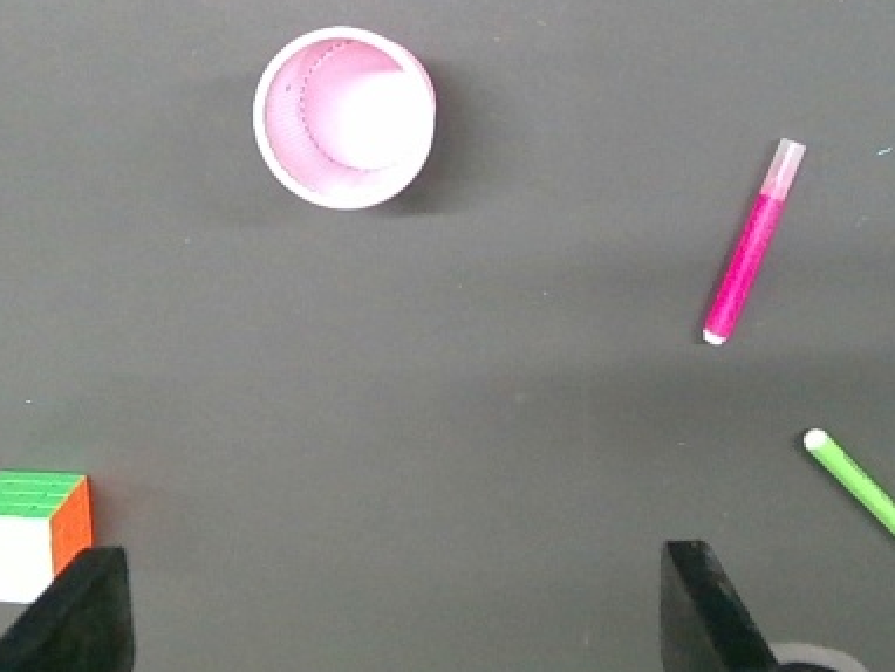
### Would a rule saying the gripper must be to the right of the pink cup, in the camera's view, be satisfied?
yes

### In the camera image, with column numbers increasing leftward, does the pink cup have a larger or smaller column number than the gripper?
larger

